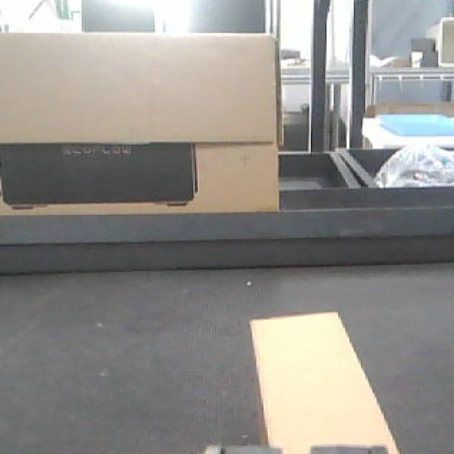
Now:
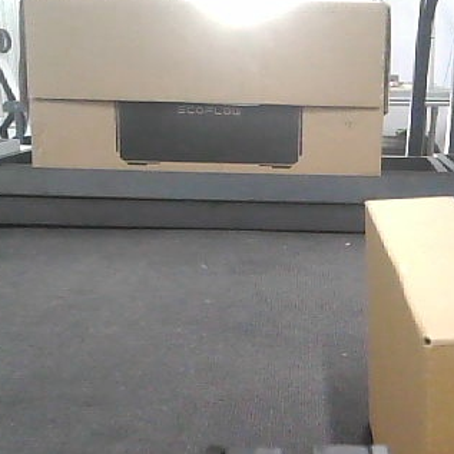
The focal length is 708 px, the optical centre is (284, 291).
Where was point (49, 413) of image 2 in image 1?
out of view
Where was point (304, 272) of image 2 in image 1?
[204, 326]
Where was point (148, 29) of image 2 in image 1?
[25, 68]
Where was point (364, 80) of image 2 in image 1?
[256, 115]
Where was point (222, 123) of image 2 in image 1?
[112, 163]
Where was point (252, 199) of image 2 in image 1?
[149, 240]
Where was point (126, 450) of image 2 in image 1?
out of view
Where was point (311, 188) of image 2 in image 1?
[209, 226]
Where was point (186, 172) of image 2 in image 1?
[77, 216]
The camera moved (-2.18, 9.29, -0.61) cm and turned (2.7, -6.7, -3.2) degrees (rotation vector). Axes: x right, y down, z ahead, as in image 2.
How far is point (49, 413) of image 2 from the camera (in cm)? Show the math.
In image 1: out of view, so can't triangulate
Estimated depth ≈ 47.3 cm
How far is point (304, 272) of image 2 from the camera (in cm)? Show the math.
In image 1: (204, 326)
Lens distortion: small
With the camera's turn undone = (204, 326) rotated by (-2.7, 6.7, 3.2) degrees = (284, 357)
Parallax in y = 357 − 272 = 85 px
Pixels from centre = 357 − 291 = 66 px
Depth = (focal length × move down − pixels from centre × move ahead) ÷ parallax = (708 × 9.29 − 66 × (-0.61)) ÷ 85 = (6577.32 − (-40.26)) ÷ 85 = 6617.58 ÷ 85 = 77.9 cm
